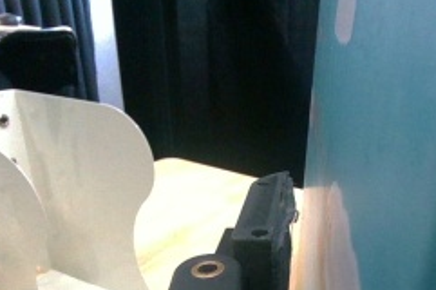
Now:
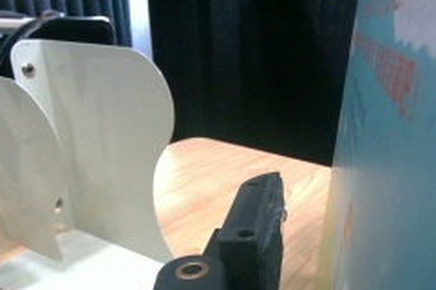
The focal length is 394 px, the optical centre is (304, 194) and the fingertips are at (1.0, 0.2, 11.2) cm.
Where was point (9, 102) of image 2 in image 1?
out of view
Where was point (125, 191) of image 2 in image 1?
[103, 229]
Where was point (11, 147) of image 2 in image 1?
out of view
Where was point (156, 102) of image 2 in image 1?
[134, 151]
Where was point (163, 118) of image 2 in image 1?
[141, 165]
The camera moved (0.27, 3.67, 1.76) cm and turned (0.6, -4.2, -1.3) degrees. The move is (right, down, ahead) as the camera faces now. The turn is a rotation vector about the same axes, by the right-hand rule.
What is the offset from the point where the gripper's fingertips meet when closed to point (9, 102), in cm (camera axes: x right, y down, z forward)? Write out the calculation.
Same point in image 1: out of view, so can't triangulate
Estimated depth: about 25.1 cm
Right of the camera = (x - centre x) * depth / focal length = (9 - 304) * 25.1 / 394 = -18.8 cm
Down from the camera = (y - centre y) * depth / focal length = (102 - 194) * 25.1 / 394 = -5.9 cm
Offset = (right, down, depth) - fingertips = (-18.8, -5.9, 25.1) - (1.0, 0.2, 11.2) = (-19.8, -6.1, 13.9) cm
If I closed now, would that point be between the fingertips? no
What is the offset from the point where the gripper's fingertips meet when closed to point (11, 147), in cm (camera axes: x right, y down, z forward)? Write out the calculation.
Same point in image 1: out of view, so can't triangulate
Estimated depth: about 26.9 cm
Right of the camera: about -20.2 cm
Down from the camera: about -3.2 cm
Offset = (right, down, depth) - fingertips = (-20.2, -3.2, 26.9) - (1.0, 0.2, 11.2) = (-21.2, -3.4, 15.7) cm
If I closed now, would that point be between the fingertips? no
